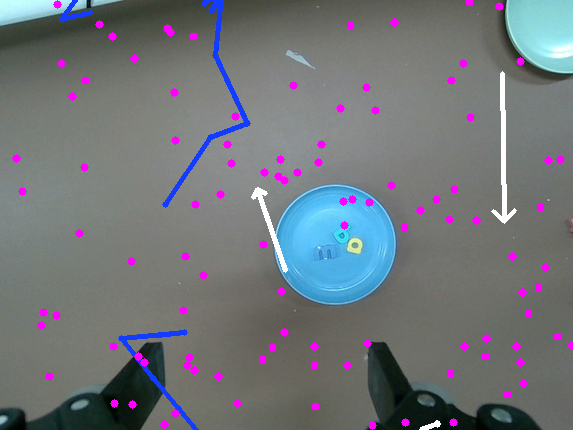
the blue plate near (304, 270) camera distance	23.0 inches.
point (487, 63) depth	22.0 inches.
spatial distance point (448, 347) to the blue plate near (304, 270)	11.2 inches.
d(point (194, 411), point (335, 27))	27.7 inches.
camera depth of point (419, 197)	22.8 inches.
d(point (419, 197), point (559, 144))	9.6 inches.
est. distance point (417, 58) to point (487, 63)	4.5 inches.
